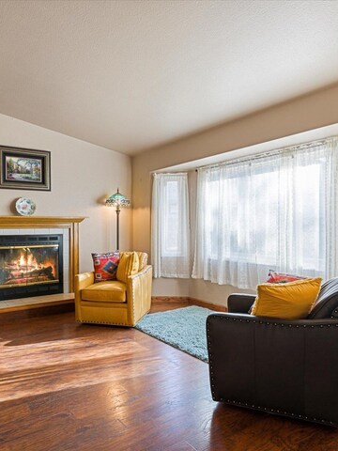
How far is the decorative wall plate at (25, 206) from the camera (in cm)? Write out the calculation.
Edges: (14, 206), (36, 206)
Real span ≈ 32.1 cm
Span in pixels = 36 - 14 = 22 px
Focal length ≈ 330 px
Depth = focal length × real span / span in pixels = 330 × 32.1 / 22 = 481.5 cm
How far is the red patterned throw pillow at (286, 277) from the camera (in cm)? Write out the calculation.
Edges: (268, 271), (305, 279)
Real span ≈ 32.8 cm
Span in pixels = √((305 - 268)² + (279 - 271)²) = 38 px
Depth = focal length × real span / span in pixels = 330 × 32.8 / 38 = 284.8 cm
